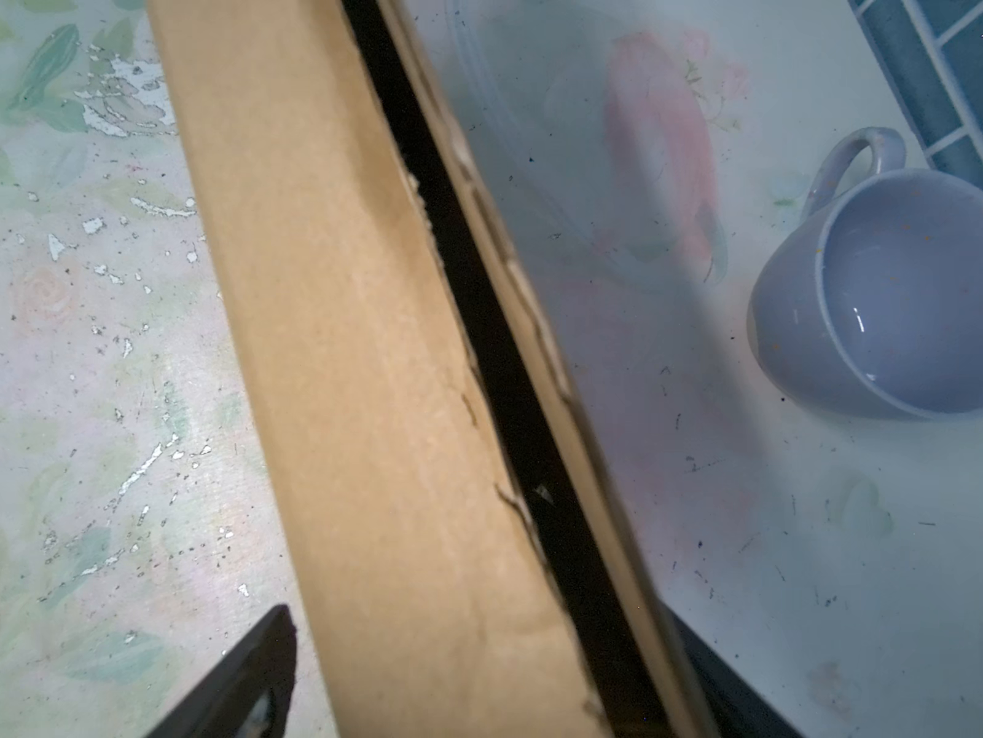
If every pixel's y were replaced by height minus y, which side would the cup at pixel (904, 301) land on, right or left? right
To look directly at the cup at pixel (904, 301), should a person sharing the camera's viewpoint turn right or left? right
